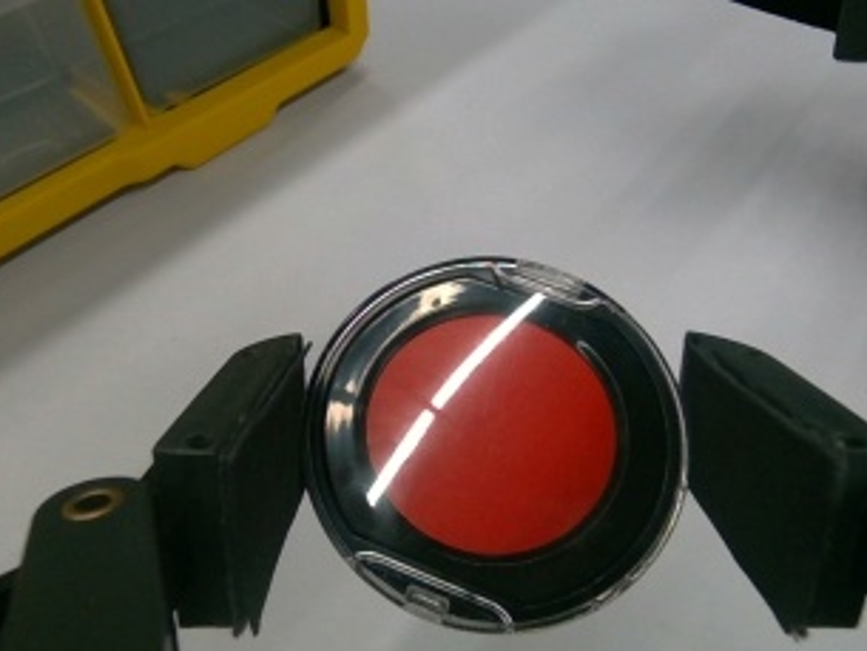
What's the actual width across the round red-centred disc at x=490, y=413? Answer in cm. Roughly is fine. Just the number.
3
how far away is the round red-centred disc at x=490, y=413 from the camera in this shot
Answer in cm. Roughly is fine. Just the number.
8
